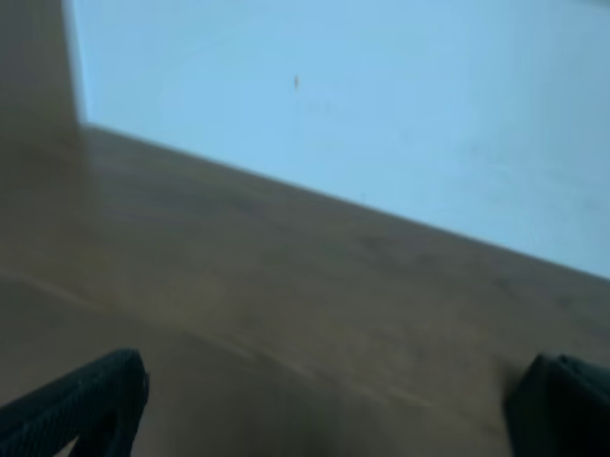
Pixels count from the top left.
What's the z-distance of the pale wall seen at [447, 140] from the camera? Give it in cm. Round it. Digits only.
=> 58
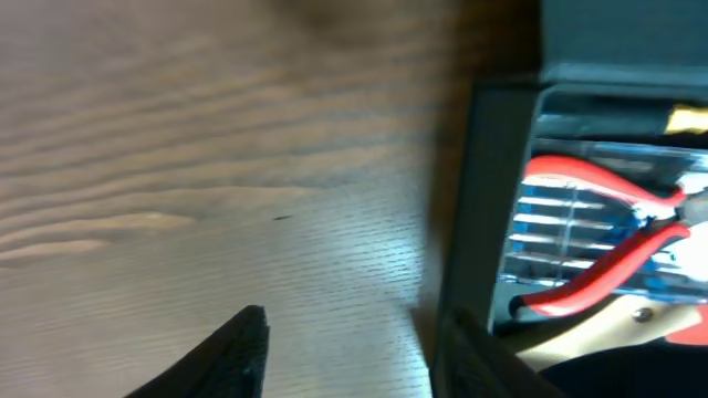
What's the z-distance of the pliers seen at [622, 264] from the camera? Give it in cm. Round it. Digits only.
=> 16
